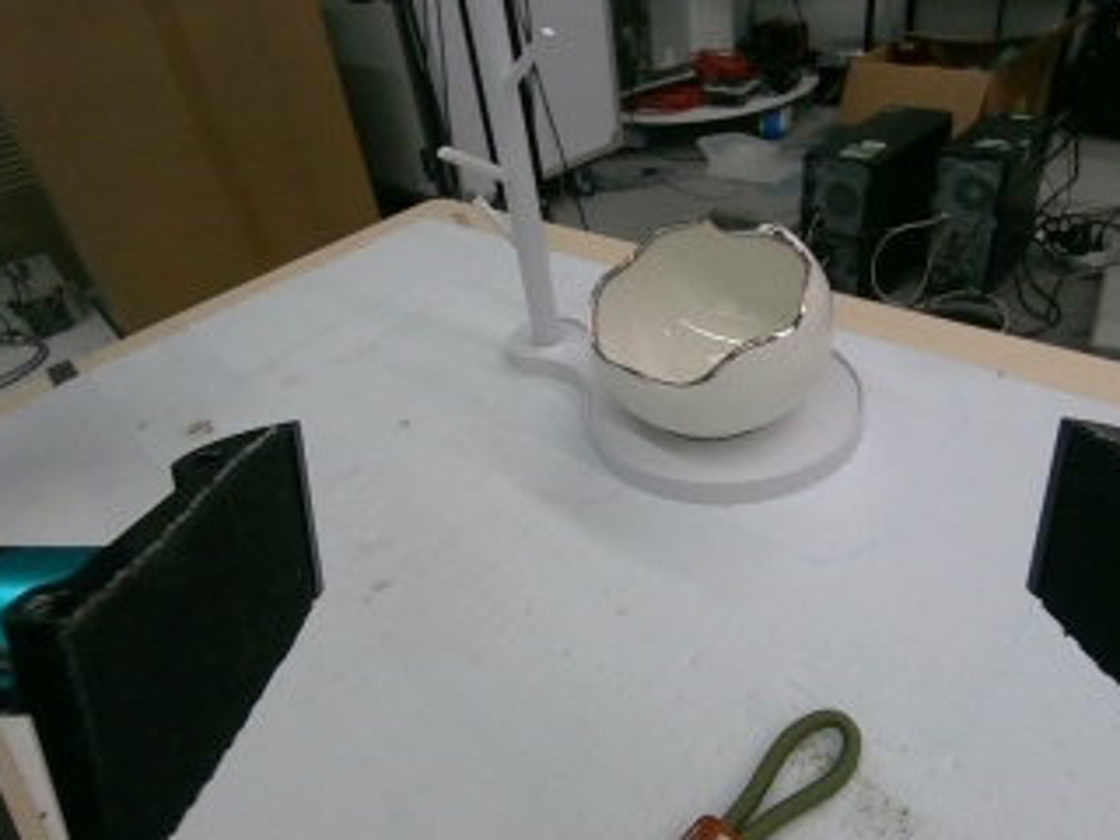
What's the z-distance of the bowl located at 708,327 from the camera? 45.9cm
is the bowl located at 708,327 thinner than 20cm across yes
